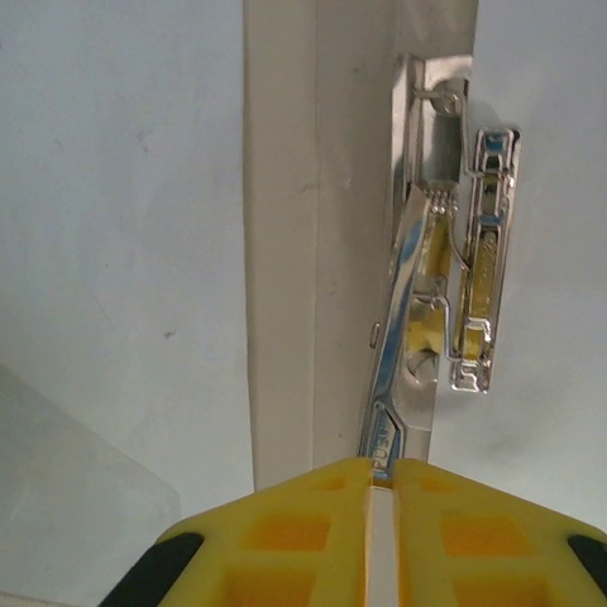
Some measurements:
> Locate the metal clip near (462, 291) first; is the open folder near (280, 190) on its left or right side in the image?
Left.
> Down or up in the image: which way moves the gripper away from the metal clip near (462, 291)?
Down.
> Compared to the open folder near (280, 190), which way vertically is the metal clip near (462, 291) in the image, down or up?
Down.
